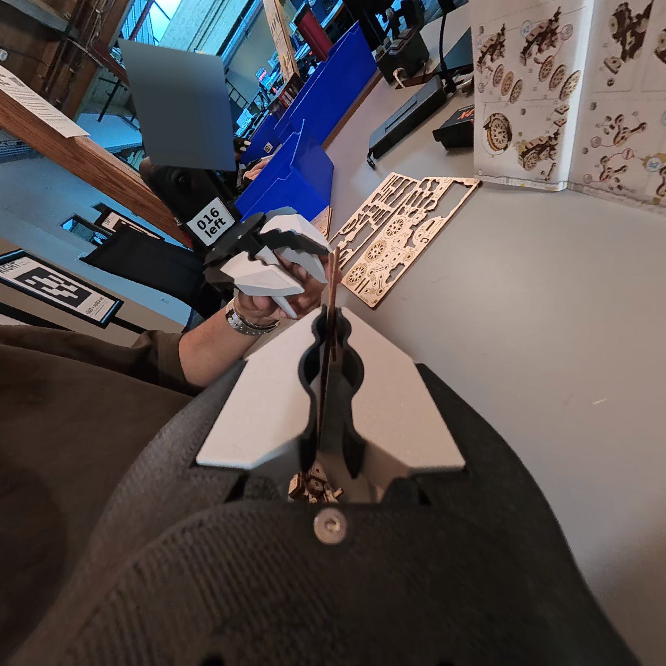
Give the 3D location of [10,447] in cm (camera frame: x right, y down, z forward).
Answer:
(-29.7, 10.6, 25.8)

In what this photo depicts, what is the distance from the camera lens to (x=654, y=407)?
0.423 feet

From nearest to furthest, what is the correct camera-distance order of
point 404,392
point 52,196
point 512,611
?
point 512,611 < point 404,392 < point 52,196

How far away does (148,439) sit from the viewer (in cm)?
31.7

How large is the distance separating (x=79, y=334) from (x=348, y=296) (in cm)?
36.6

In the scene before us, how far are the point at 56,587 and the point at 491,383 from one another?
0.360 m

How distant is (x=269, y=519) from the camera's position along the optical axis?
0.051 metres

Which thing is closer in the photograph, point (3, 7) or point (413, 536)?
point (413, 536)

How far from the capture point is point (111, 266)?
3.685ft

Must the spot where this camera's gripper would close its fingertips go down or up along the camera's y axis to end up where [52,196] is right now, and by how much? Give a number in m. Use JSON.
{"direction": "up", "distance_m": 1.978}

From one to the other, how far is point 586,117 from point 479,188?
104 millimetres

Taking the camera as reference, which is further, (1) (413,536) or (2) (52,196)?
(2) (52,196)

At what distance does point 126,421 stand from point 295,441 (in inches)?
13.69

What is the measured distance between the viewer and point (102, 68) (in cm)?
477.5

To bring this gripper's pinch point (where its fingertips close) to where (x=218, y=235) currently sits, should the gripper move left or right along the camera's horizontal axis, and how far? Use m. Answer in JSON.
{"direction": "left", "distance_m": 0.114}

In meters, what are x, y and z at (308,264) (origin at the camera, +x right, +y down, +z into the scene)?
(-0.020, -0.057, 0.231)

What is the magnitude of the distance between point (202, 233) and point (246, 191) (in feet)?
1.698

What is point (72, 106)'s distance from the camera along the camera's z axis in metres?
4.576

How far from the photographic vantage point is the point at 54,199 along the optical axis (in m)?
4.072

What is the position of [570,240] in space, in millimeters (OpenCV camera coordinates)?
(162, -63, 191)

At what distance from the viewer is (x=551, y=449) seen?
148mm

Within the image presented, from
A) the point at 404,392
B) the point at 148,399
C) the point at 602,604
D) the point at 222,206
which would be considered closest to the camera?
the point at 404,392

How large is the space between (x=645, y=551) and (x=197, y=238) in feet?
1.146

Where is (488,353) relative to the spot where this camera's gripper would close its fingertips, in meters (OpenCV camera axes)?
(0.108, 0.029, 0.042)

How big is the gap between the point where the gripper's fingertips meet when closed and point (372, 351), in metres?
0.058

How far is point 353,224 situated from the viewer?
42.6 cm

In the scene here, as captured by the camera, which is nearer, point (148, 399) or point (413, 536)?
point (413, 536)
